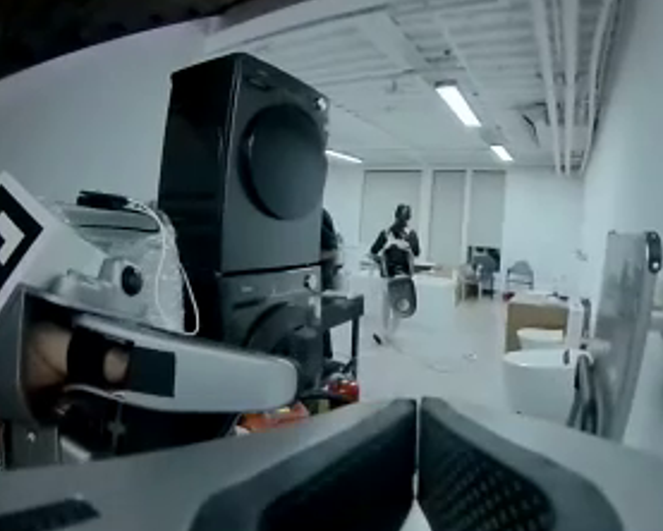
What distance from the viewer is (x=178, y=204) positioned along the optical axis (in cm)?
144.2

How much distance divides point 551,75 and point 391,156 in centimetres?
247.4

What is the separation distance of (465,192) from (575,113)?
1756 millimetres

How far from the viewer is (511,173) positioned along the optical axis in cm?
407.2

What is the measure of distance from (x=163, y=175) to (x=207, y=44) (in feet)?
5.155

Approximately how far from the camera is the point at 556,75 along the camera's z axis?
6.570 ft

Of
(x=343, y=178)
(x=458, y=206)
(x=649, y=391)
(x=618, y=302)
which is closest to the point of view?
(x=618, y=302)

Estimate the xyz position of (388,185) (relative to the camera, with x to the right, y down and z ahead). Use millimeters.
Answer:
(734, -1049, 4610)

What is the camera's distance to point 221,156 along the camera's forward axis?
128.4cm

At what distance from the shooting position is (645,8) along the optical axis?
34.26 inches

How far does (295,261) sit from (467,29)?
1964 millimetres

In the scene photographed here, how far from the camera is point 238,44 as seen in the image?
2.416m

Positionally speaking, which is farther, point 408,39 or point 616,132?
point 408,39

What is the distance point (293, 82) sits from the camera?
4.779 feet

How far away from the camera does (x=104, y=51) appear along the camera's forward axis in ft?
6.298

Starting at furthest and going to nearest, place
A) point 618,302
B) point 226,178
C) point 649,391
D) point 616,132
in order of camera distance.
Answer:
point 616,132 > point 226,178 > point 649,391 > point 618,302

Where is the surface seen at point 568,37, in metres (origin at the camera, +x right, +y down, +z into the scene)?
(1.256, -1.256, 1.452)

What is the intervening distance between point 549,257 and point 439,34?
3067 mm

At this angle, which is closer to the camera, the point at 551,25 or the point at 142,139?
the point at 551,25

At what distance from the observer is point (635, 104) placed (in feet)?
3.947

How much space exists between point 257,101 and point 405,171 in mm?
3444

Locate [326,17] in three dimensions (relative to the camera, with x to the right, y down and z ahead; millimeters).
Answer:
(-92, -1507, 1939)

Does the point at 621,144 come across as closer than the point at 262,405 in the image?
No
